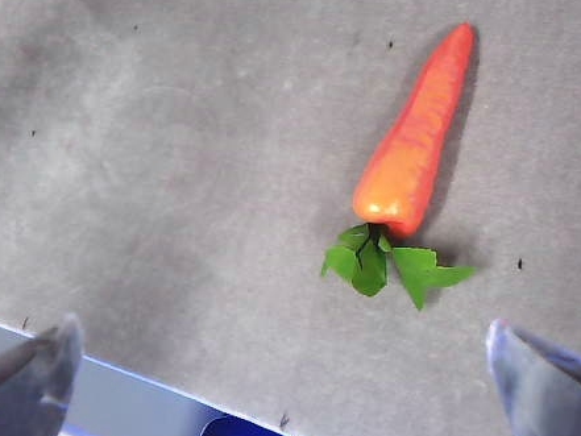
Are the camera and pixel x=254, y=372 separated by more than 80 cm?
No

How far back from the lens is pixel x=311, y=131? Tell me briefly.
Roughly 39.5 cm.

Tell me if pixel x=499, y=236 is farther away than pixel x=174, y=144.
No

